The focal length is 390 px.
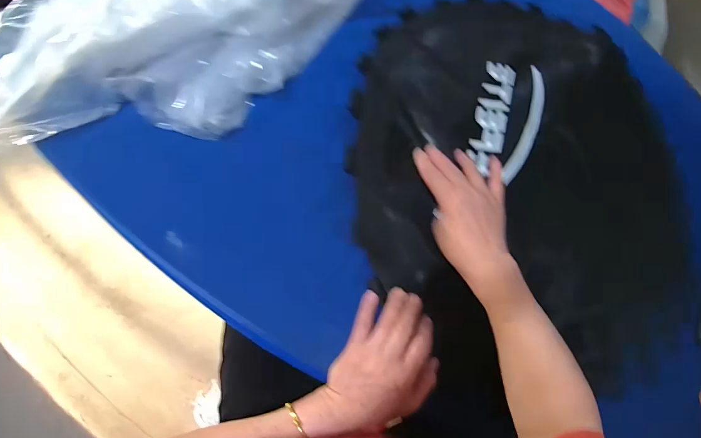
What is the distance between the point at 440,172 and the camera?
46.1 cm

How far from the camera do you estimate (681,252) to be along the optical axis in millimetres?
554

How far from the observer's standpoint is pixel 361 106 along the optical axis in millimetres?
504

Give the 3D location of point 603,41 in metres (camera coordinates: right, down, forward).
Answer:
(0.544, -0.356, 0.623)

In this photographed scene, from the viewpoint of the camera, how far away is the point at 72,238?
42.24 inches

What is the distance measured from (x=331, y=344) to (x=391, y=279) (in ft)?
0.372

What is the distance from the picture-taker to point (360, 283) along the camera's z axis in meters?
0.452

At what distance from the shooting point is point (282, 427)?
371 millimetres

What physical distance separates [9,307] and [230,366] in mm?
1116

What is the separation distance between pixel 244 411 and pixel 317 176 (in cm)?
36.6

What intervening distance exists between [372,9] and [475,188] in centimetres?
34.1

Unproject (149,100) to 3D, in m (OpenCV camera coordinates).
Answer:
(-0.258, -0.147, 0.430)

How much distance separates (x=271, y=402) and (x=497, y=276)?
0.357 metres

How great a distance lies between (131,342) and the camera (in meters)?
1.013

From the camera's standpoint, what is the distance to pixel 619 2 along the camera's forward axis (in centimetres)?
114.3

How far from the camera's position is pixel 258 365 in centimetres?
51.6

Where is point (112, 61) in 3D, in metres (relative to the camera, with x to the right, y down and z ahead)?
(-0.301, -0.191, 0.389)

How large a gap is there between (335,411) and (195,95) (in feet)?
1.342
